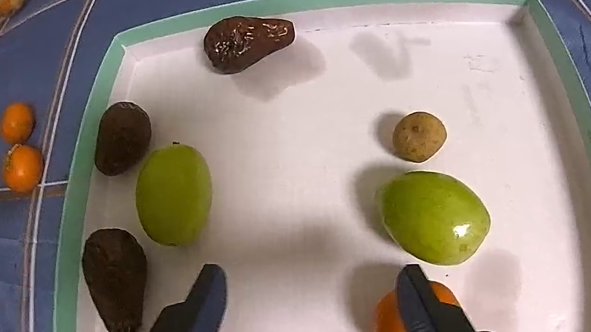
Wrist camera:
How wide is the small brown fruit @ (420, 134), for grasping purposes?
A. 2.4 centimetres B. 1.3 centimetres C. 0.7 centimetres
A
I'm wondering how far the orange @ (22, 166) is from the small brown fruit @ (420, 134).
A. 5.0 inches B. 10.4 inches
B
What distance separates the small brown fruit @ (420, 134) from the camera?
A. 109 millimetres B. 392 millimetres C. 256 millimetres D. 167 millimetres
D
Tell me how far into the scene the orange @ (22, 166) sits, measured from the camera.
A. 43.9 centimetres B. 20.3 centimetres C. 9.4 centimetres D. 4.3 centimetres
B
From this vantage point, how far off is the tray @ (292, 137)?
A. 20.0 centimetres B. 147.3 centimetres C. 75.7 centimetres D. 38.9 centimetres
A
